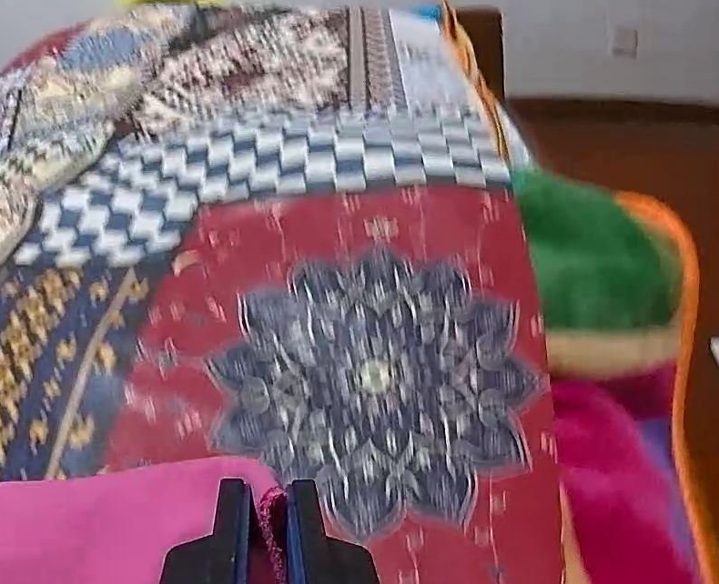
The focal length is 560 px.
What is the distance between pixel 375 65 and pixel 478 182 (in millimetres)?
180

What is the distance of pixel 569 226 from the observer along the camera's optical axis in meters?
0.253

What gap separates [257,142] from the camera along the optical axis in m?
0.312

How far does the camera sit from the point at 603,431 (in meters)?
0.221

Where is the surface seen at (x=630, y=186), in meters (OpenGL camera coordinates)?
(0.682, 0.277, -1.277)

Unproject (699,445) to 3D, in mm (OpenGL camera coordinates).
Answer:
(553, -217, -754)

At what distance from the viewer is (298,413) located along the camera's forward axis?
0.633ft

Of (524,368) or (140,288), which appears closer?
(524,368)

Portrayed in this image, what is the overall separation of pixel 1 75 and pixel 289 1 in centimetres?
91.9

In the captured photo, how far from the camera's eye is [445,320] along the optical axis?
0.714 ft

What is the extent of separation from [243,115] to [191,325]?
186 millimetres

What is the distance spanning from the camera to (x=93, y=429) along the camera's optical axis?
0.595ft

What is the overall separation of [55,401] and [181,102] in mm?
293

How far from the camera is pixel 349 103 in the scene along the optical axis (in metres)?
0.360

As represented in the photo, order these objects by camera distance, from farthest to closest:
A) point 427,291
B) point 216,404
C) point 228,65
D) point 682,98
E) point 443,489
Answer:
point 682,98, point 228,65, point 427,291, point 216,404, point 443,489

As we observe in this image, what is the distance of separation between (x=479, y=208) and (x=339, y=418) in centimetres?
12.4

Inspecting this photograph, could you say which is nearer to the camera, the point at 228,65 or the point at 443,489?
the point at 443,489

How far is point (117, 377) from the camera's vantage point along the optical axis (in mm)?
197

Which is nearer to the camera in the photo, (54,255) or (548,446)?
(548,446)

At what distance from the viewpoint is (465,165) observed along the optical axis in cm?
28.3

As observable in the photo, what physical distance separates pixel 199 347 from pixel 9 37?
1.558 meters

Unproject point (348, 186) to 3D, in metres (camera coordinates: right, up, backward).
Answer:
(-0.005, 0.052, -0.276)

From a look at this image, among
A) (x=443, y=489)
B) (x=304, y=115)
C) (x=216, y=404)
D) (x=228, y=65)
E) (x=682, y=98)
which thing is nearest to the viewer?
(x=443, y=489)
